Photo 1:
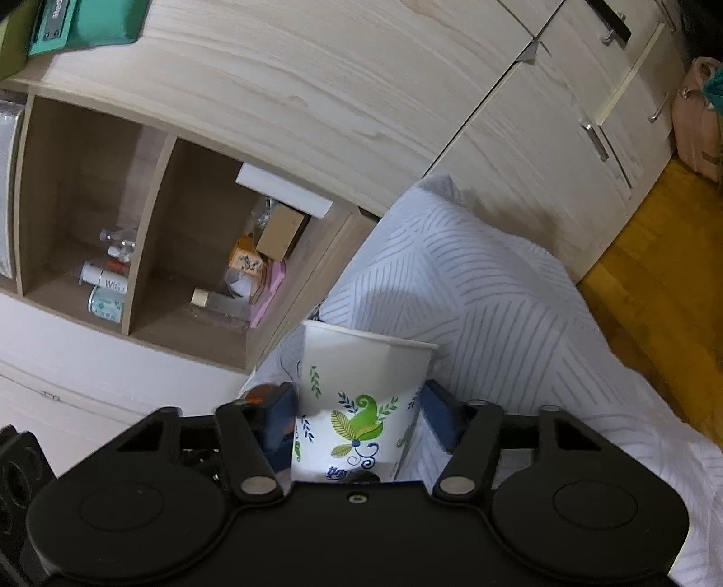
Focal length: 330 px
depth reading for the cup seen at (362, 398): 11.8 centimeters
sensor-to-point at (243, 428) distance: 8.0 centimeters
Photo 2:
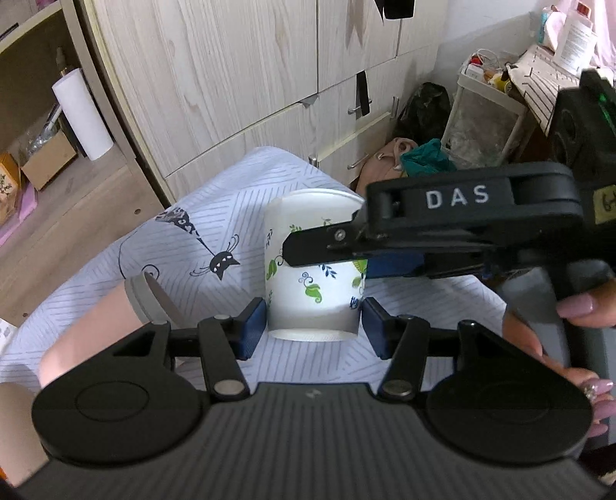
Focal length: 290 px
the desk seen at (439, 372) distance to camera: 16.0 centimeters
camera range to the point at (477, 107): 67.7 centimeters
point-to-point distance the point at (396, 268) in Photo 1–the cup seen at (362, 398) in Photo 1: 11.3 centimeters
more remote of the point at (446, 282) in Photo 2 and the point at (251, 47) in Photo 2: the point at (251, 47) in Photo 2
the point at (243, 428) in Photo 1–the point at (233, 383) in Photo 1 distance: 132.2 centimeters
